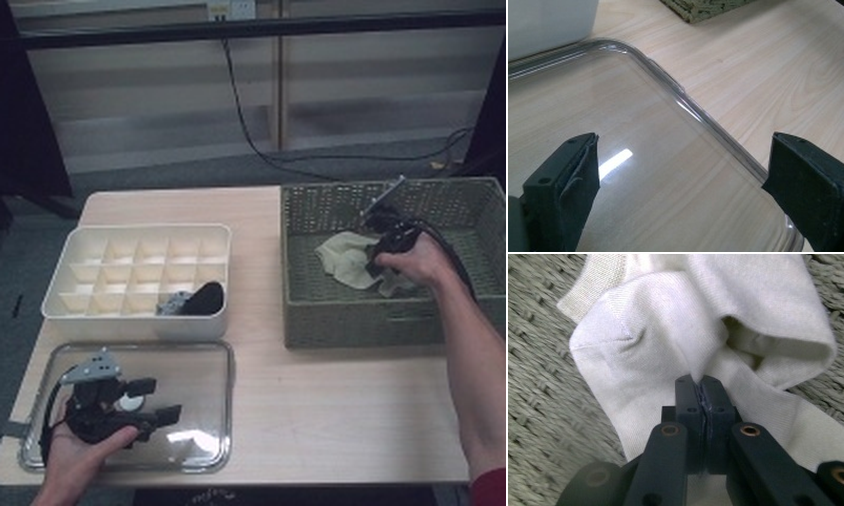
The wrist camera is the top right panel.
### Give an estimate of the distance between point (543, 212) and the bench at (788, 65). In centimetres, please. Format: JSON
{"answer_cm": 29.4}

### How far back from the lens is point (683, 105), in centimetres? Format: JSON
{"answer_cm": 19.8}

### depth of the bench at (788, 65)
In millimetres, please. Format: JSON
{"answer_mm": 296}

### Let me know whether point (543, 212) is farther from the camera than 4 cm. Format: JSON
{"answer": true}

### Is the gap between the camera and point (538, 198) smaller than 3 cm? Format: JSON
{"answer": false}

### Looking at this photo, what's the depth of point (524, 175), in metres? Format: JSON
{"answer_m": 0.128}

